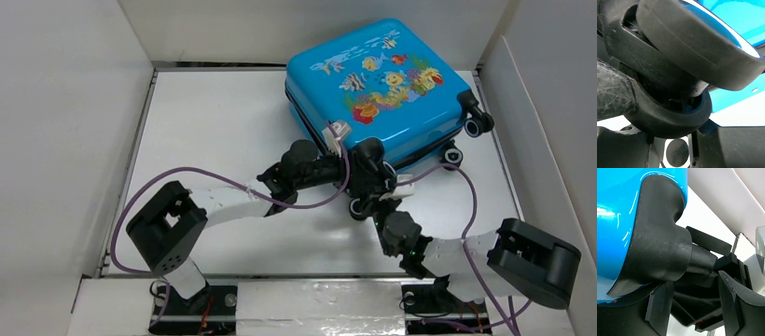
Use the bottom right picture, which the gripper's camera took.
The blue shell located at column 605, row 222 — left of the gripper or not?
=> Yes.
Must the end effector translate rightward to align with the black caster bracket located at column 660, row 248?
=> No.
